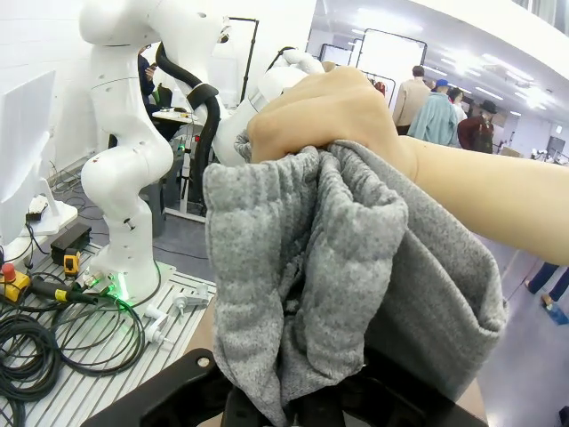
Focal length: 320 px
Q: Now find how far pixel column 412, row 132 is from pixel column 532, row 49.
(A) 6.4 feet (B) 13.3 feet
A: A
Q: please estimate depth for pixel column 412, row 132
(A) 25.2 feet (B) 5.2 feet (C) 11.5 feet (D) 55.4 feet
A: C
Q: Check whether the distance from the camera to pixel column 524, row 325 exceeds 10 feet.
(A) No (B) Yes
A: A
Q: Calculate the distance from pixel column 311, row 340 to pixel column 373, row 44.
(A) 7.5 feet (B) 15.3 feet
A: B
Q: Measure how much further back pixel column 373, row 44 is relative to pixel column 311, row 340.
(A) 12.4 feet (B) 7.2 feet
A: A
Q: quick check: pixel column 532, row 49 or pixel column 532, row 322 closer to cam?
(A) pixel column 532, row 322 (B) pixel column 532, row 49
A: A
